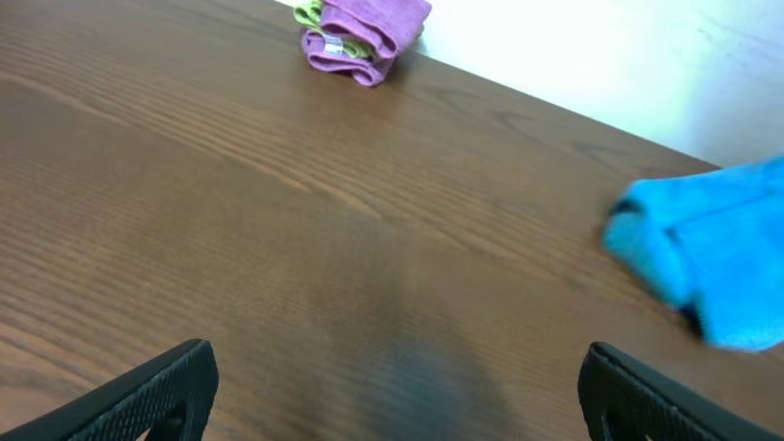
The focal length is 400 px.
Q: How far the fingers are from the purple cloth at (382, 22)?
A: about 40.0 centimeters
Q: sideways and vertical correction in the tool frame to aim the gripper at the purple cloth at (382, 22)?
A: 1.4 centimeters to the left, 7.6 centimeters up
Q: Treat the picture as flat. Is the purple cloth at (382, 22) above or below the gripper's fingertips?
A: above
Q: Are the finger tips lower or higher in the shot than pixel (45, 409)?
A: higher
